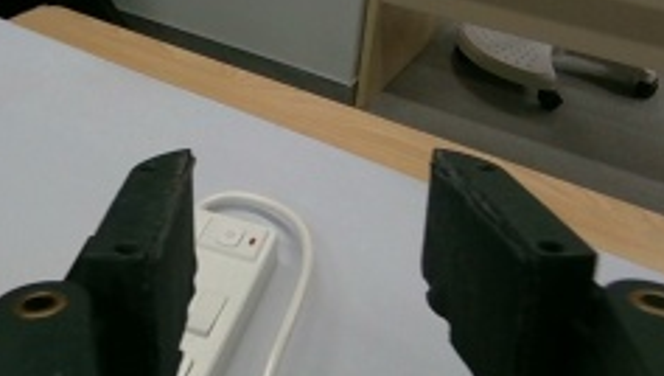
<question>Identify the one closer to the camera: the spot at (606, 29) or the power strip at (208, 296).</question>
<answer>It looks like the power strip at (208, 296) is nearer.</answer>
<question>How much distance separates the camera from the spot at (572, 105)?</question>
<answer>I'd say 1.92 m.</answer>
<question>Estimate, in the real 3D scene, the distance from the spot at (444, 228) to the power strip at (208, 296).</question>
<answer>It comes to 0.25 m.</answer>
<question>how far between the spot at (656, 46) and the spot at (572, 105)</question>
<answer>Estimated: 0.55 m.</answer>
<question>depth from camera for the spot at (444, 228)</question>
<answer>Roughly 0.10 m.</answer>
<question>How far away does the spot at (606, 96) sit from the point where this was shot?</question>
<answer>It's roughly 1.99 m from the lens.</answer>
